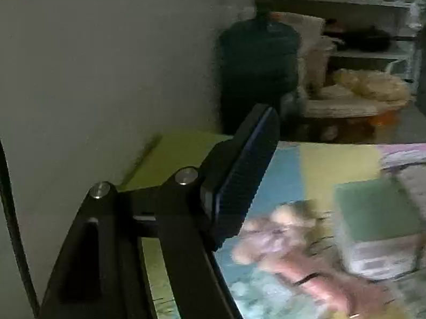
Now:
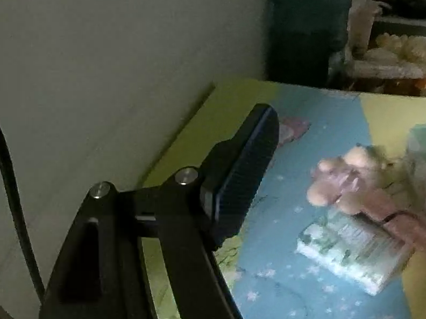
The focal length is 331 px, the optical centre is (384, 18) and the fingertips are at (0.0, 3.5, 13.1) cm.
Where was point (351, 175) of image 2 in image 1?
[275, 235]
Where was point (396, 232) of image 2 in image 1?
[314, 291]
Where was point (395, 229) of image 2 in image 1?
[313, 289]
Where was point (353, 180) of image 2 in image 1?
[277, 240]
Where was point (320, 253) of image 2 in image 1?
[244, 308]
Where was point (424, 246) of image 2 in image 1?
[343, 305]
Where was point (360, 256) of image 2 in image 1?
[281, 312]
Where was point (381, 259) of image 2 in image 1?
[301, 316]
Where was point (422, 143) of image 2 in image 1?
[343, 205]
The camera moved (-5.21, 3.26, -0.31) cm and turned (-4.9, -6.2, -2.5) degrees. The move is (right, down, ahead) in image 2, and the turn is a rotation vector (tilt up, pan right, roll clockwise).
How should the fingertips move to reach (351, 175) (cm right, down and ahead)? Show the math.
Match in image 1: (275, 235)
Lens distortion: too large to triangulate
Depth ~ 26.9 cm
Right of the camera ~ -2.9 cm
Down from the camera ~ 14.0 cm
Offset = (right, down, depth) - fingertips = (-2.9, 14.0, 26.9) - (0.0, 3.5, 13.1) = (-2.9, 10.5, 13.8) cm
If I closed now, would that point be between the fingertips? no
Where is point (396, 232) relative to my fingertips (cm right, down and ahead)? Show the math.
Match in image 1: (314, 291)
Lens distortion: too large to triangulate
Depth ~ 21.8 cm
Right of the camera ~ 0.9 cm
Down from the camera ~ 16.6 cm
Offset = (right, down, depth) - fingertips = (0.9, 16.6, 21.8) - (0.0, 3.5, 13.1) = (0.9, 13.1, 8.7) cm
If I closed now, would that point be between the fingertips? no
